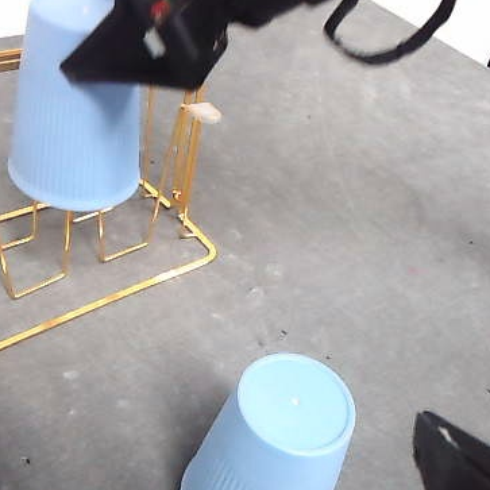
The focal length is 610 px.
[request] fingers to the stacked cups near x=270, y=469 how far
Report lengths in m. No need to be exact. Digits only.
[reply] 0.17
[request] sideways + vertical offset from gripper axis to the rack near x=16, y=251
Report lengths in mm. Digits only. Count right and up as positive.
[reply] [-152, -77]
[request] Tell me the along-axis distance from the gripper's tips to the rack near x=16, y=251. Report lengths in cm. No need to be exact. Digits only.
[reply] 37
